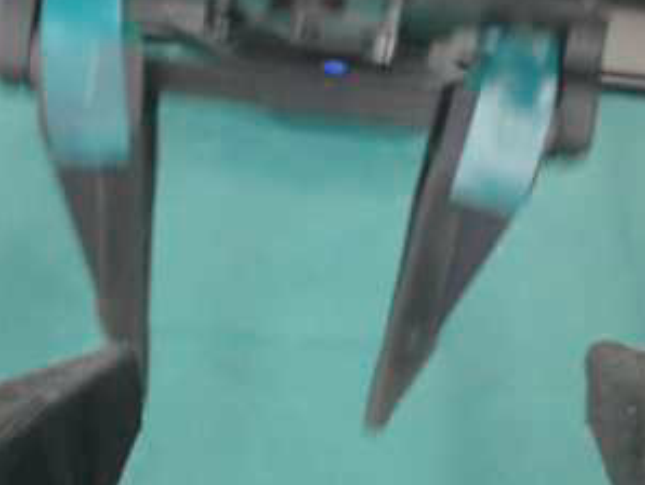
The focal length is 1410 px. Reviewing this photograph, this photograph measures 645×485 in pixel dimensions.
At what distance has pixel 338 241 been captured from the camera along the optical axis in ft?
1.939

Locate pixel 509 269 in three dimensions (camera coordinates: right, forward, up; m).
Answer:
(0.078, 0.585, -0.011)

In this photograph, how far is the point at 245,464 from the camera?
478mm

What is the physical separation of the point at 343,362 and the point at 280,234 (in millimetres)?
85

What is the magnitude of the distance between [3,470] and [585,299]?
18.71 inches

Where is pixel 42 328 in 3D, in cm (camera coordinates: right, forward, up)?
(-10.5, 52.9, -3.2)

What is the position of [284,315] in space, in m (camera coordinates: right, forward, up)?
(-0.015, 0.548, -0.028)

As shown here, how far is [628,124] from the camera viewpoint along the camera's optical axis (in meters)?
0.694

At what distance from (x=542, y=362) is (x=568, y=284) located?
0.179 feet

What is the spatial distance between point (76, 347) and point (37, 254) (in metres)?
0.061

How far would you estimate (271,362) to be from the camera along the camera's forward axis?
1.717 ft

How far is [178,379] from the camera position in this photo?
51.1 cm

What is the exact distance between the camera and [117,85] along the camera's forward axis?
28.2cm

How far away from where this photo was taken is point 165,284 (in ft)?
1.828

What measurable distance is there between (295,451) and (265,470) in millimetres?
15

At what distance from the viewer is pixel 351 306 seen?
1.825 feet

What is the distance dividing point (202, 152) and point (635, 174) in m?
0.201

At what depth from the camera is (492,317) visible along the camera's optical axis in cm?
55.7
